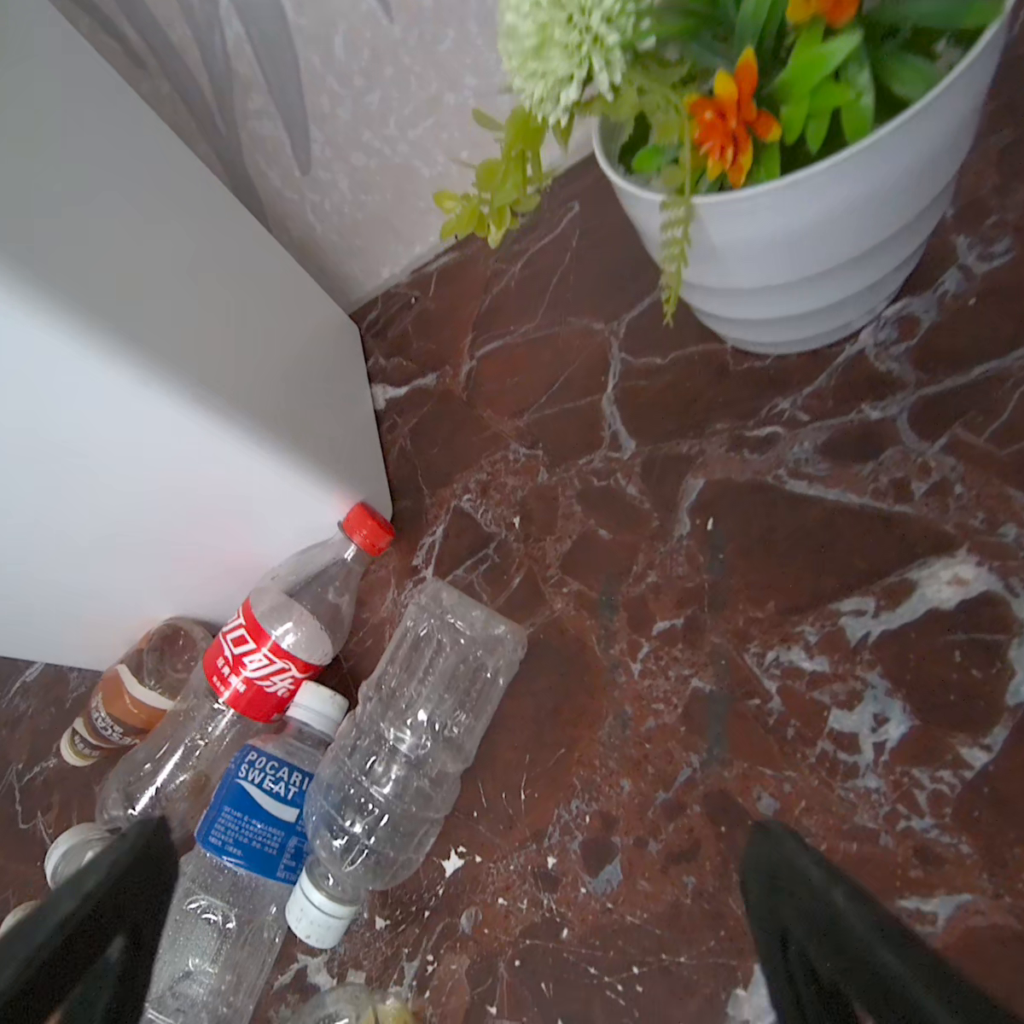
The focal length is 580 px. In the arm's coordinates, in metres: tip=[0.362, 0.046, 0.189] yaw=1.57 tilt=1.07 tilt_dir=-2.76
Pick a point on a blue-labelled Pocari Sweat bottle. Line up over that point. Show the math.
Blue-labelled Pocari Sweat bottle: at (255, 808)
Where the gripper would land: (701, 839)
Offset right in the picture ~ -0.190 m
Offset up in the picture ~ 0.015 m
Picture right, in the arm's axes = (cos(yaw), sin(yaw)) = (cos(1.57), sin(1.57)) = (0.001, 1.000)
Picture up, in the arm's axes = (-sin(yaw), cos(yaw)) = (-1.000, 0.001)
Move = offset right * picture right + offset up * picture up = -0.190 * (0.001, 1.000) + 0.015 * (-1.000, 0.001) = (-0.015, -0.190) m
Goal = tip + move = (0.362, 0.046) + (-0.015, -0.190) = (0.347, -0.144) m
Distance to move = sqrt((-0.015)**2 + (-0.190)**2) = 0.191 m
Lined up before the move (within 0.02 m)? 0.191 >= 0.02, so no
